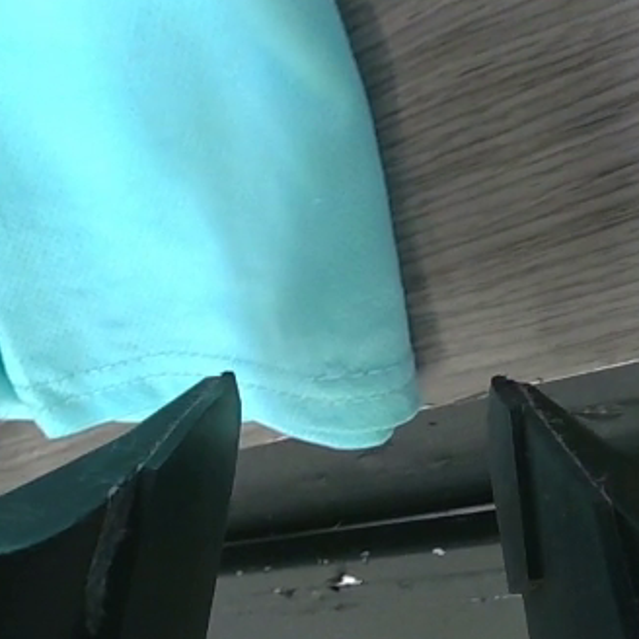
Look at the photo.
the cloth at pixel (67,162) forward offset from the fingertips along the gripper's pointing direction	4.5 cm.
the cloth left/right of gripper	Left.
